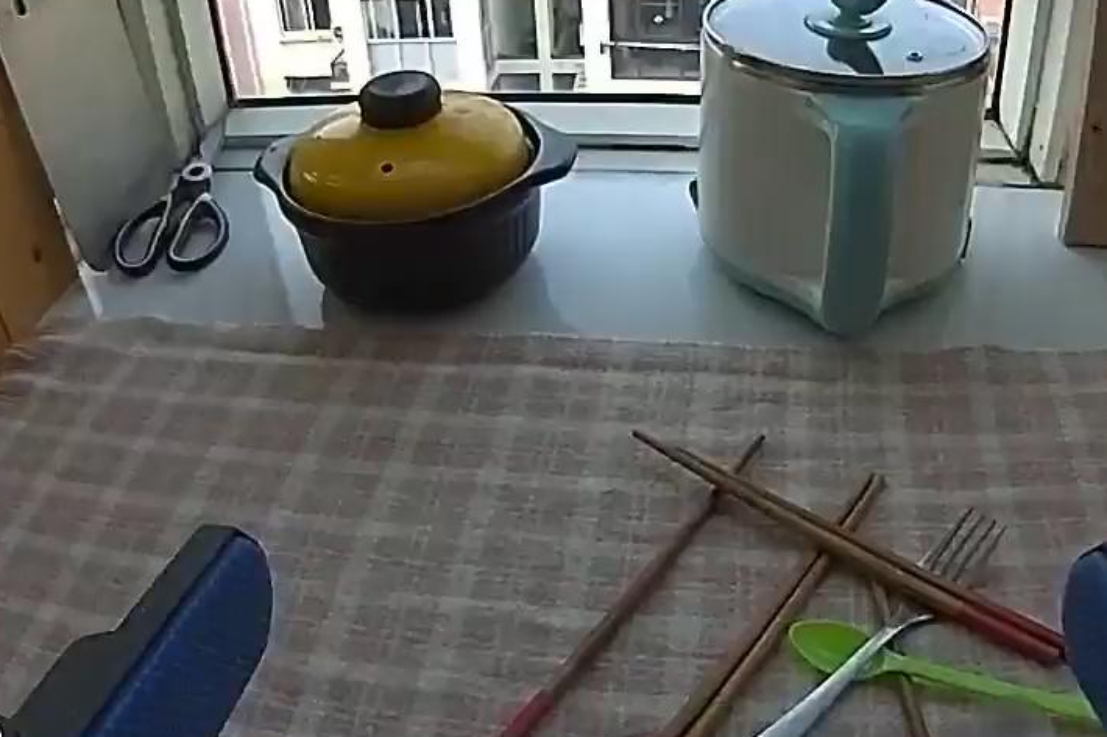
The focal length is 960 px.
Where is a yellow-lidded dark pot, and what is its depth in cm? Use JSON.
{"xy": [406, 195], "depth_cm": 51.4}
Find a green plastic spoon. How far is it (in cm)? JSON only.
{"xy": [822, 645], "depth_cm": 36.4}
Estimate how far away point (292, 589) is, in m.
0.390
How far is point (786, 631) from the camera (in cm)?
37.6
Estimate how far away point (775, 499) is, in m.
0.422
